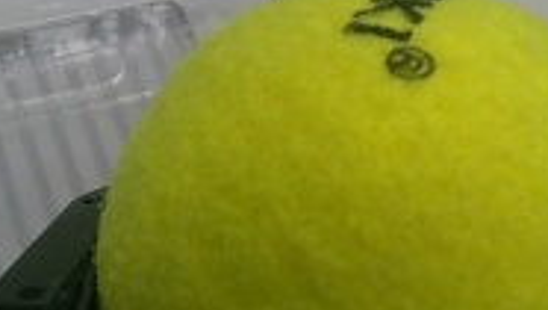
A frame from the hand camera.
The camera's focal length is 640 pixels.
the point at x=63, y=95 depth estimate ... 23cm
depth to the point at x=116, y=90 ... 23cm
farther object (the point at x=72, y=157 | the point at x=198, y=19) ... the point at x=198, y=19
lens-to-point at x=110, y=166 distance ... 22cm
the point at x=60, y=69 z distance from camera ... 23cm
